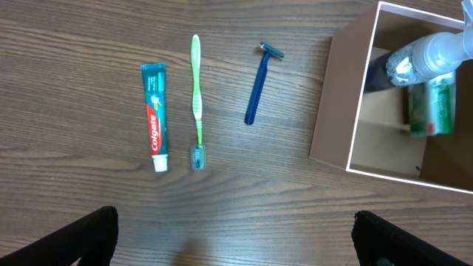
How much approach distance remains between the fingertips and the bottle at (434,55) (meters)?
Roughly 0.172 m
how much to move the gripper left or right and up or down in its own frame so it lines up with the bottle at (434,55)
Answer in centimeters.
Right 19.3 cm, up 3.9 cm
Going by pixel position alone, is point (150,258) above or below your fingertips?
Below
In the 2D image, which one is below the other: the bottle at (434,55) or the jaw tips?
The jaw tips
